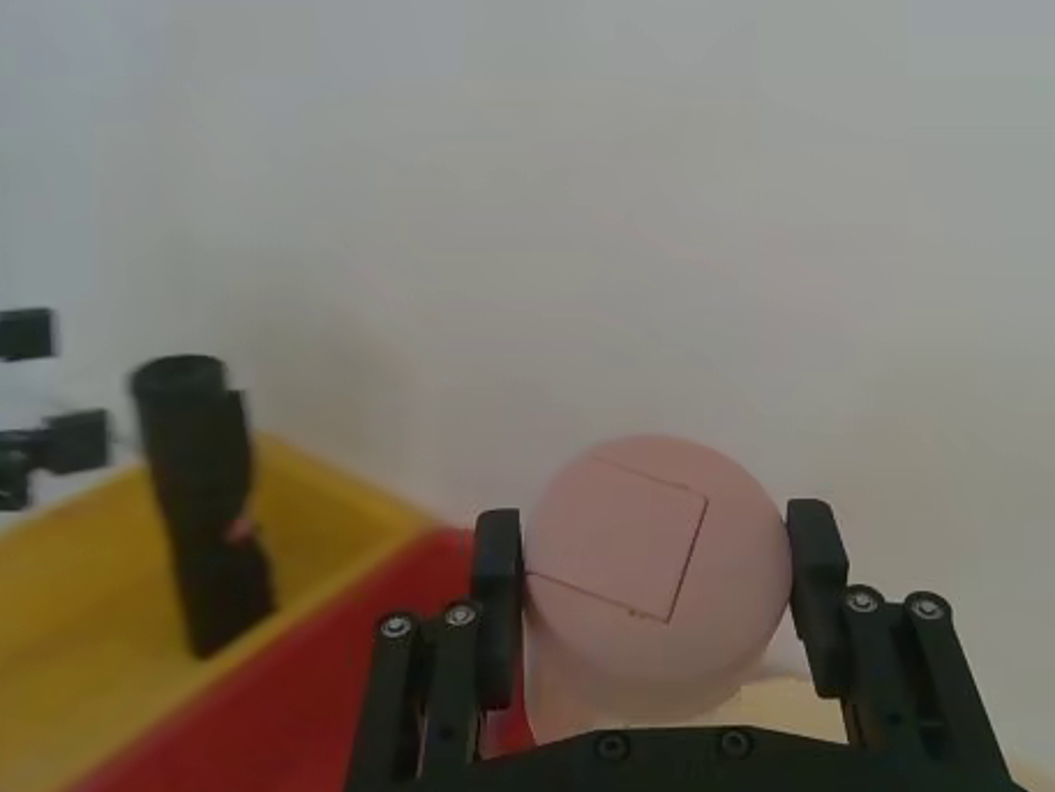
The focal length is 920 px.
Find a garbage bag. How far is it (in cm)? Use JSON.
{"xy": [204, 499], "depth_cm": 43.6}
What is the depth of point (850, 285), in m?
0.327
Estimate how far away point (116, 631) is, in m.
0.498
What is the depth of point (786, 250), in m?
0.337
